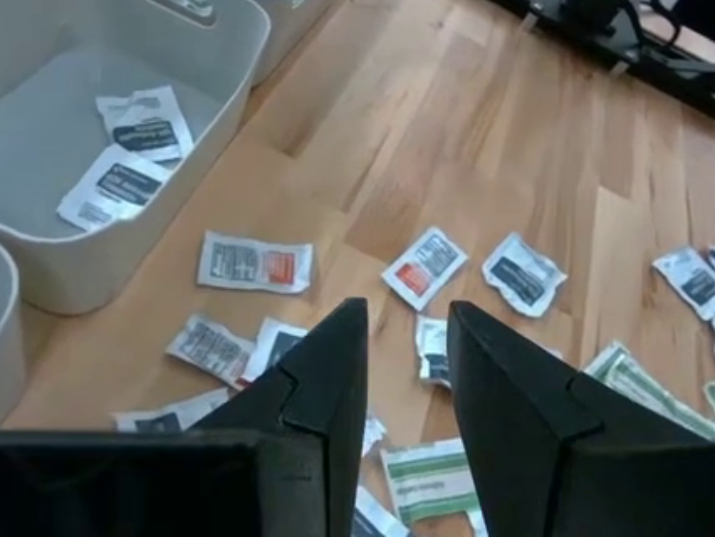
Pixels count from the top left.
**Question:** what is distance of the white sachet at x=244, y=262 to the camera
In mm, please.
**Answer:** From where the picture was taken, the white sachet at x=244, y=262 is about 312 mm away.

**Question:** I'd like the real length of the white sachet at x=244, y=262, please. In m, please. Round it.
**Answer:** A ruler laid along the white sachet at x=244, y=262 would read about 0.06 m.

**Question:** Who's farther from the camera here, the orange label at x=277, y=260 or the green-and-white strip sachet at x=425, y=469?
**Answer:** In terms of distance to the camera, between the orange label at x=277, y=260 and the green-and-white strip sachet at x=425, y=469 the larger belongs to the orange label.

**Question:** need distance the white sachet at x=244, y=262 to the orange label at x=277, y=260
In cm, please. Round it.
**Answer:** Going straight from the white sachet at x=244, y=262 to the orange label at x=277, y=260 covers 2 cm.

